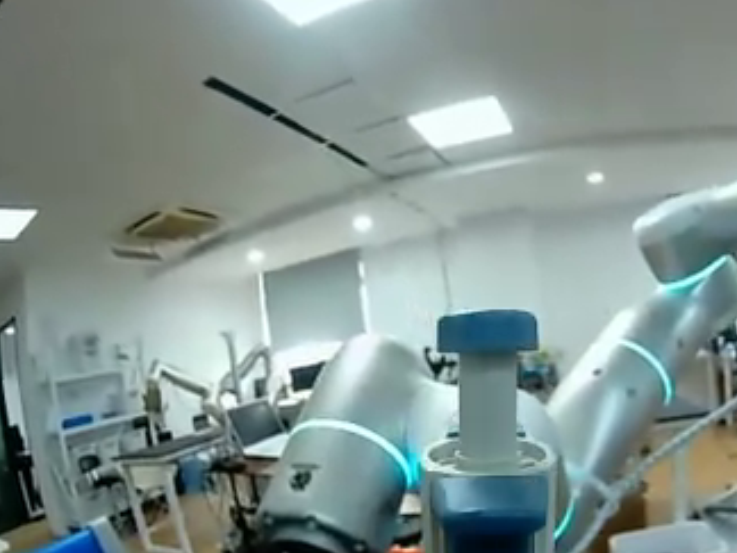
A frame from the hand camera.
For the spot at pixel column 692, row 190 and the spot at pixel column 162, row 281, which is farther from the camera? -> the spot at pixel column 162, row 281
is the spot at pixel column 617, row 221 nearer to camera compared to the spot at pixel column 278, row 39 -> no
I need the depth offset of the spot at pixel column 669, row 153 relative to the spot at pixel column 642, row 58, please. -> 117 cm
